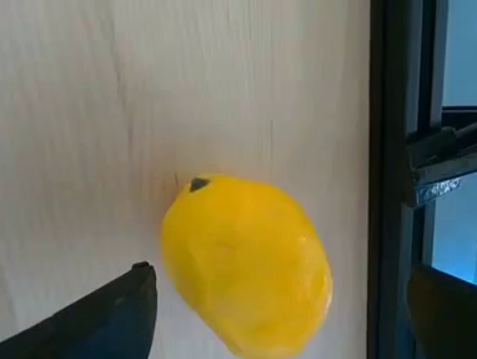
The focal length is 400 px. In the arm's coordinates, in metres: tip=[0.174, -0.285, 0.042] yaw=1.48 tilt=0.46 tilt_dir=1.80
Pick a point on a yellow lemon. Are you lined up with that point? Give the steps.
Yellow lemon: at (249, 270)
Going straight down, the gripper lands at: (268, 288)
Offset right in the image ~ -0.004 m
Offset up in the image ~ 0.005 m
Image right, in the arm's axes = (cos(yaw), sin(yaw)) = (cos(1.48), sin(1.48)) = (0.091, 0.996)
Image up, in the arm's axes = (-sin(yaw), cos(yaw)) = (-0.996, 0.091)
Move = offset right * image right + offset up * image up = -0.004 * (0.091, 0.996) + 0.005 * (-0.996, 0.091) = (-0.005, -0.004) m
Target = tip + move = (0.174, -0.285) + (-0.005, -0.004) = (0.169, -0.289) m
Length of the move = sqrt((-0.005)**2 + (-0.004)**2) = 0.006 m
Lined up (within 0.02 m)? 0.006 < 0.02, so yes
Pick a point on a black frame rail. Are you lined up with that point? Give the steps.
Black frame rail: at (400, 188)
Going straight down, the gripper lands at: (268, 288)
Offset right in the image ~ 0.076 m
Offset up in the image ~ 0.020 m
Image right, in the arm's axes = (cos(yaw), sin(yaw)) = (cos(1.48), sin(1.48)) = (0.091, 0.996)
Image up, in the arm's axes = (-sin(yaw), cos(yaw)) = (-0.996, 0.091)
Move = offset right * image right + offset up * image up = 0.076 * (0.091, 0.996) + 0.020 * (-0.996, 0.091) = (-0.013, 0.078) m
Target = tip + move = (0.174, -0.285) + (-0.013, 0.078) = (0.161, -0.207) m
Length of the move = sqrt((-0.013)**2 + 0.078**2) = 0.079 m
Lined up (within 0.02 m)? 0.079 >= 0.02, so no
